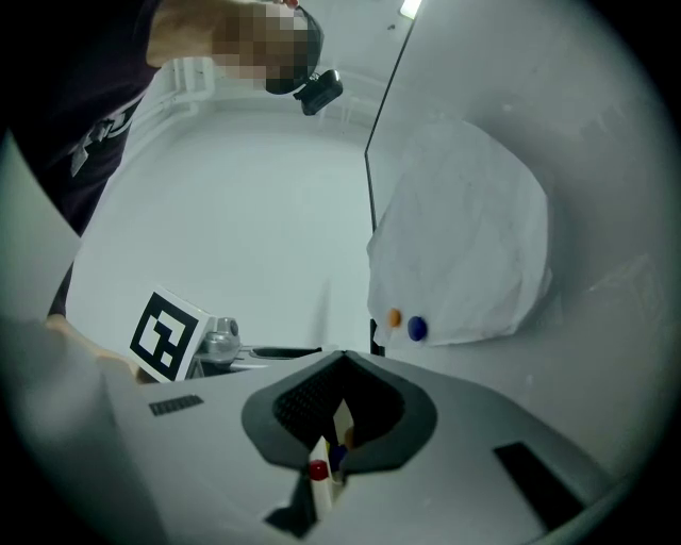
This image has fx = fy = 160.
camera depth of the spot at pixel [388, 166]: 30 cm
Euclidean distance the spot at pixel [225, 238] to the spot at pixel [408, 282]: 87 cm
the spot at pixel [458, 209] depth value: 11 cm
the spot at pixel [225, 238] distance to camera: 72 cm
depth of the spot at pixel [282, 208]: 87 cm
the spot at pixel [408, 282]/the spot at pixel [251, 143] closer to camera: the spot at pixel [408, 282]
the spot at pixel [364, 216] camera depth: 100 cm
